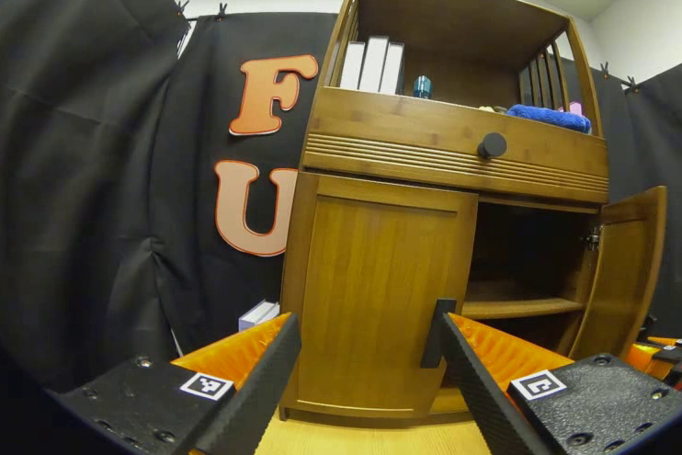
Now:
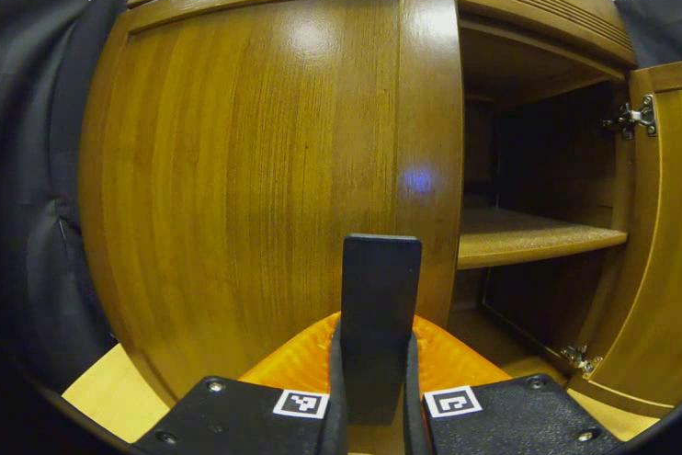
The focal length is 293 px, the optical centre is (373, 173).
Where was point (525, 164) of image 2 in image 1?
[531, 252]
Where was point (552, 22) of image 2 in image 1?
[546, 191]
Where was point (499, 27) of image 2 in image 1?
[512, 199]
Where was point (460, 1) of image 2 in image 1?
[494, 189]
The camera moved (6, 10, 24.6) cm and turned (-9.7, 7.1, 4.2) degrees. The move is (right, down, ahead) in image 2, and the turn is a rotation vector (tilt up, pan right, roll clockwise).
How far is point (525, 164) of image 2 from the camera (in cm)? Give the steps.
Same point in image 1: (531, 252)
Lens distortion: too large to triangulate
Depth by eye ~ 45.6 cm
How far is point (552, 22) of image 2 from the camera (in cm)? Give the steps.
Same point in image 1: (546, 191)
Lens distortion: too large to triangulate
Depth by eye ~ 20.2 cm
